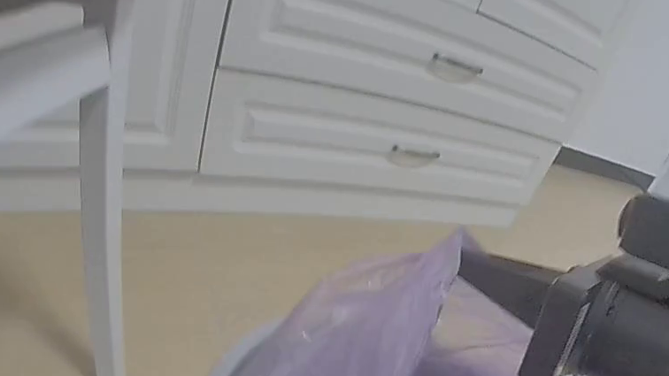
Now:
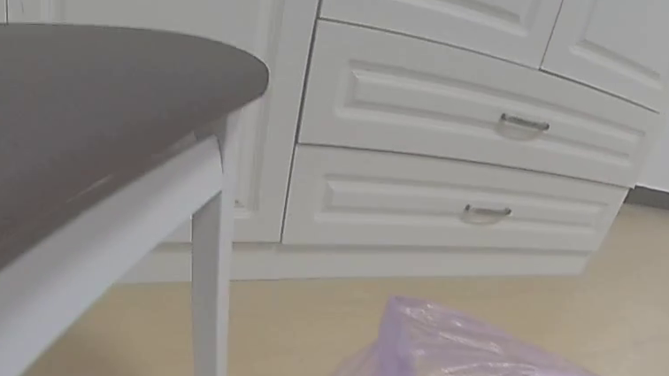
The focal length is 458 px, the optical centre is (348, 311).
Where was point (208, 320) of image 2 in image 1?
[98, 229]
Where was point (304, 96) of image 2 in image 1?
[228, 17]
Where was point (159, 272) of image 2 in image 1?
[67, 197]
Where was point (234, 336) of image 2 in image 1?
[144, 266]
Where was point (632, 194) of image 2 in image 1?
[563, 154]
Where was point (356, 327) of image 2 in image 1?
[272, 262]
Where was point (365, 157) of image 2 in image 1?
[290, 87]
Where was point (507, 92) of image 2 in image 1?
[441, 31]
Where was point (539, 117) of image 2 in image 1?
[473, 60]
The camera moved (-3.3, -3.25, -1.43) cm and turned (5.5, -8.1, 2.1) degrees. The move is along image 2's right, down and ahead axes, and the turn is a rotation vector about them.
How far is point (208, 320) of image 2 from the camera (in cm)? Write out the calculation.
Match in image 1: (98, 229)
Lens distortion: too large to triangulate
Estimated depth ≈ 38.0 cm
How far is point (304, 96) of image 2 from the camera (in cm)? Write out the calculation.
Match in image 1: (228, 17)
Lens distortion: too large to triangulate
Estimated depth ≈ 61.9 cm
